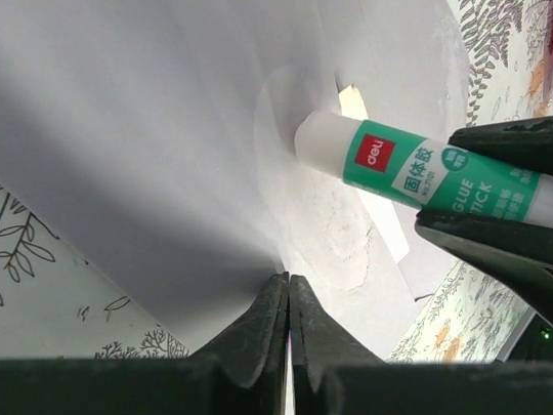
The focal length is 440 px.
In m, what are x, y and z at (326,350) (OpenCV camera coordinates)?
(0.009, 0.026, 0.079)

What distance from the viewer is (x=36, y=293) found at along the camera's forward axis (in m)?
0.098

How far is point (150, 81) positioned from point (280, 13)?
0.042 metres

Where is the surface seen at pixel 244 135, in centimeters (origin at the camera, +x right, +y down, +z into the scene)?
(-0.9, -2.0, 12.4)

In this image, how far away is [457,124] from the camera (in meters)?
0.210

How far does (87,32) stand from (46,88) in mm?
14

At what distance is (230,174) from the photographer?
4.91 inches

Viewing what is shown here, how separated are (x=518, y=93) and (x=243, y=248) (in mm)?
207

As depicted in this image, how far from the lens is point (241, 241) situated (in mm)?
135

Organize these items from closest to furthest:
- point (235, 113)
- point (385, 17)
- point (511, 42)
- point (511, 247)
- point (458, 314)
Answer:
point (511, 247), point (235, 113), point (385, 17), point (511, 42), point (458, 314)

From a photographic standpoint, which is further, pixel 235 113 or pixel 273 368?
pixel 235 113

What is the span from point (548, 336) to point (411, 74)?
424 mm

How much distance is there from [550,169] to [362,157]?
0.046 m

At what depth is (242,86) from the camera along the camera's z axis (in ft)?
0.389

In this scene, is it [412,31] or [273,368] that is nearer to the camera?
[273,368]

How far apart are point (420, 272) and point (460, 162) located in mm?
133

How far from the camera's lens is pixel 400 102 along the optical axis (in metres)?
0.172

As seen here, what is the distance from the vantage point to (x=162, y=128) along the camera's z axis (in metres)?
0.107

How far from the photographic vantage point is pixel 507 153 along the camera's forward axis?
0.108 metres

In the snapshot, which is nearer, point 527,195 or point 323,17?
point 527,195

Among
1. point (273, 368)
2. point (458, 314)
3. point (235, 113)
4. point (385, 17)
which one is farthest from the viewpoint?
point (458, 314)

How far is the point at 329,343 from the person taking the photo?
0.084 metres

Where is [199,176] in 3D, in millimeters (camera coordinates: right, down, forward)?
(-20, -8, 118)
